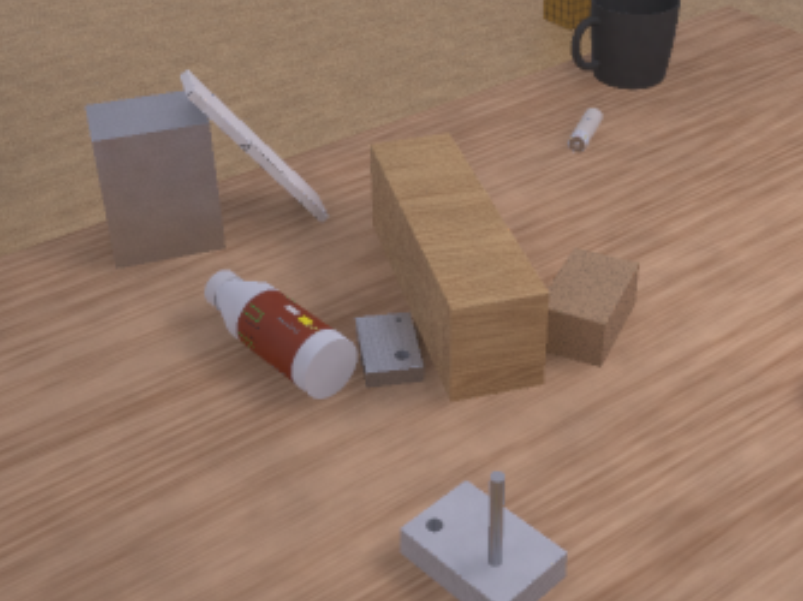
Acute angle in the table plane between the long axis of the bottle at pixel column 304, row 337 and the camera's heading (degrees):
41°
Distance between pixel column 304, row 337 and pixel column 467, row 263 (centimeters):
12.7cm
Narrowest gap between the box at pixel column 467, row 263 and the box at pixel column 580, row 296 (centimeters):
0.7cm
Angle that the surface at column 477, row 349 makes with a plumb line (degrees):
0°
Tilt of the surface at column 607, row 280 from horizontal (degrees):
0°
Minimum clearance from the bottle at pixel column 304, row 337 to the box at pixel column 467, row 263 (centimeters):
5.8cm
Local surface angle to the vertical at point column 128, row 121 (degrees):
90°
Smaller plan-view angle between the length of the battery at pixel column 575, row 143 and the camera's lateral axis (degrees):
68°
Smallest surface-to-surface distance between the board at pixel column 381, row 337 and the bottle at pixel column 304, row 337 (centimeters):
0.6cm
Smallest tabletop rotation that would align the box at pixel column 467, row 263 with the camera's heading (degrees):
13°
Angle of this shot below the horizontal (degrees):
36°
